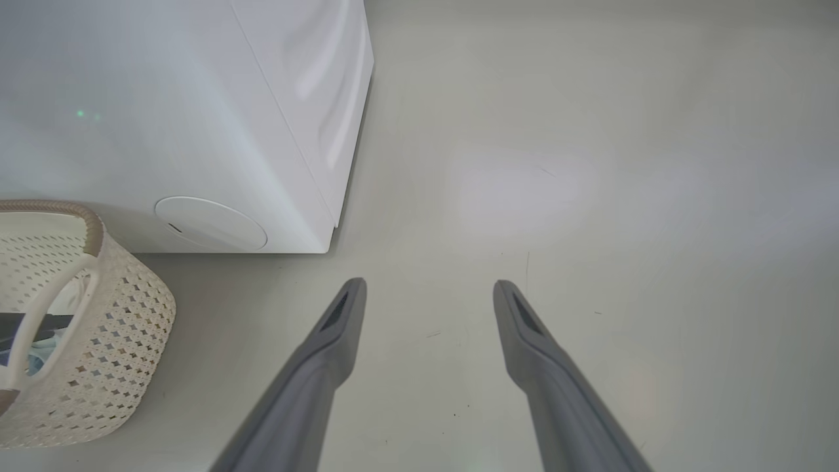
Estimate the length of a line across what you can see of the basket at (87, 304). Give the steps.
Physical size: about 20.3 cm
Edges: (87, 208), (87, 440)
Apparent size = 440 - 208 = 232 px
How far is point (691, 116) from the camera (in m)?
0.457
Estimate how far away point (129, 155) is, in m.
0.239
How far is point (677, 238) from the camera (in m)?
0.349
